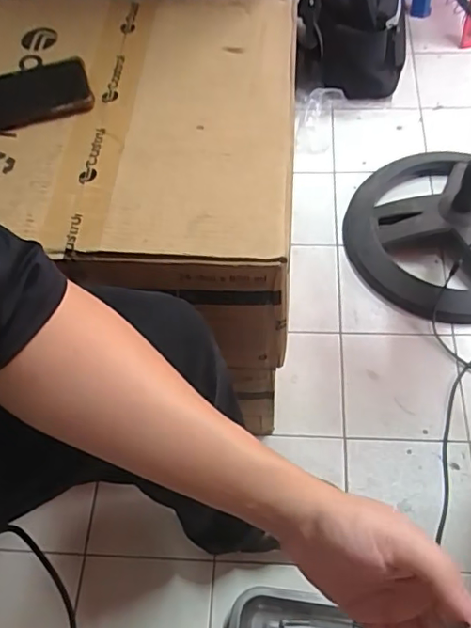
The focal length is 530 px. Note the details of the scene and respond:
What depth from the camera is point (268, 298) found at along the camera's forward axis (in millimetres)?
524

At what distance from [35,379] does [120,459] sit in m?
0.073

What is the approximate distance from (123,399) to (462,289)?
2.690ft

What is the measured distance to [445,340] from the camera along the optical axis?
0.960 m

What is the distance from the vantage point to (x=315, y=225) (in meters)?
1.120

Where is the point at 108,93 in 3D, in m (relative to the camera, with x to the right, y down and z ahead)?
(-0.139, -0.236, 0.615)

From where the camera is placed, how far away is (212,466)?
31.9 centimetres

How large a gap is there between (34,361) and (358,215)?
889 millimetres

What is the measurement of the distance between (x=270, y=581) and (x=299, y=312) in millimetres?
482

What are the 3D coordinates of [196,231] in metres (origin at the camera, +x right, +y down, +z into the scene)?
(-0.035, -0.070, 0.497)

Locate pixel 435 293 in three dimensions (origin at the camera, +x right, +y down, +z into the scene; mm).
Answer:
(371, -28, 981)

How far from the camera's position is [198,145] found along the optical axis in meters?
0.561

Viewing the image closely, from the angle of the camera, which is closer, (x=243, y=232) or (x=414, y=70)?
(x=243, y=232)

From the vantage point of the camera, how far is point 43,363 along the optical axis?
0.318 metres

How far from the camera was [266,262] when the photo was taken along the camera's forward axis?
479 millimetres

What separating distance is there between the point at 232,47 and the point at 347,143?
2.133 feet

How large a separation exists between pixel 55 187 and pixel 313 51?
98.2cm

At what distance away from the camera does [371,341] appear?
3.159 feet

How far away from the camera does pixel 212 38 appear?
0.658 m
